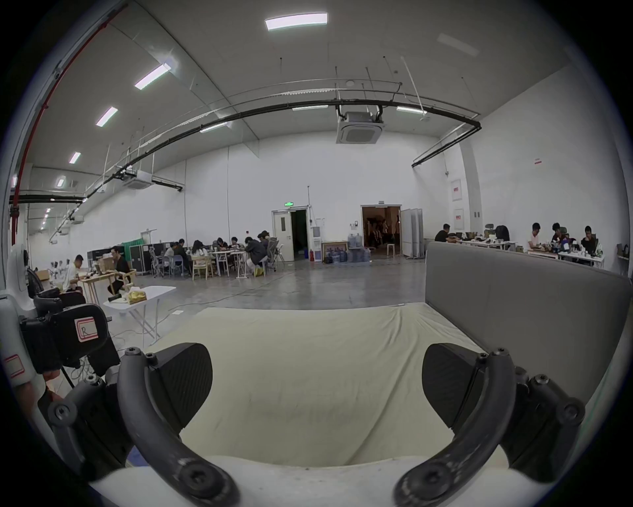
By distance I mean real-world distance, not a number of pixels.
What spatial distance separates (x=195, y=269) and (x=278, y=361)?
5771 mm

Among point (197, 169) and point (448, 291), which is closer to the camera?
point (448, 291)

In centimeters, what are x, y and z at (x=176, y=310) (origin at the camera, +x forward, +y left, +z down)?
(249.3, 236.9, 95.7)

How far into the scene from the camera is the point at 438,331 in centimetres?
91.2

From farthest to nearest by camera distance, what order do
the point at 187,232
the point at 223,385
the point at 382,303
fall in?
the point at 187,232 > the point at 382,303 > the point at 223,385

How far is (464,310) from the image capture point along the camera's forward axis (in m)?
0.847

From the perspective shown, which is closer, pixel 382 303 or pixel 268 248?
pixel 382 303

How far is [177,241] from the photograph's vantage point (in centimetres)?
732.4

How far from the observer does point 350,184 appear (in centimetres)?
670.8

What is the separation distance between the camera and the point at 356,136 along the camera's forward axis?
12.094ft

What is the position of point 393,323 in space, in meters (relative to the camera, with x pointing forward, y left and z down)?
(1.112, -0.504, 0.462)

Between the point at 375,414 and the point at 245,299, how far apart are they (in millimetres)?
3133

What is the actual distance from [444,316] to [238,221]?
293.14 inches

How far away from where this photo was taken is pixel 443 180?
6.404m

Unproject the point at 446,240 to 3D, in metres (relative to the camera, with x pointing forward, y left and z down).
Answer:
(4.360, -3.583, -0.373)

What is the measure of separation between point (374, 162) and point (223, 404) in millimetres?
7769

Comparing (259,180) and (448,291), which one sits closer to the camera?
(448,291)

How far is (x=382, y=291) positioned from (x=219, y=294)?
3.204 meters

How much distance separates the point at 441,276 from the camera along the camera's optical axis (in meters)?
1.123

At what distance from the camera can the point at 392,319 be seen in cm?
117.7

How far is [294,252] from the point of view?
7.332 meters

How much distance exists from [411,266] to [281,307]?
13.410 ft

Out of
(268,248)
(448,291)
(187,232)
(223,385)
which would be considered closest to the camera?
(223,385)
